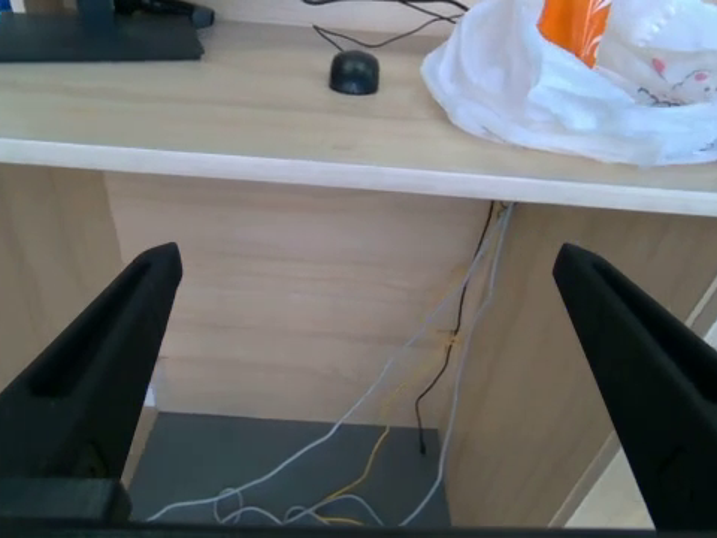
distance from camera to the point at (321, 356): 43.3 inches
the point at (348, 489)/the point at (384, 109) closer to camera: The point at (384, 109)
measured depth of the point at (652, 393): 3.7 inches
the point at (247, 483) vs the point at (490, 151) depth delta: 27.4 inches
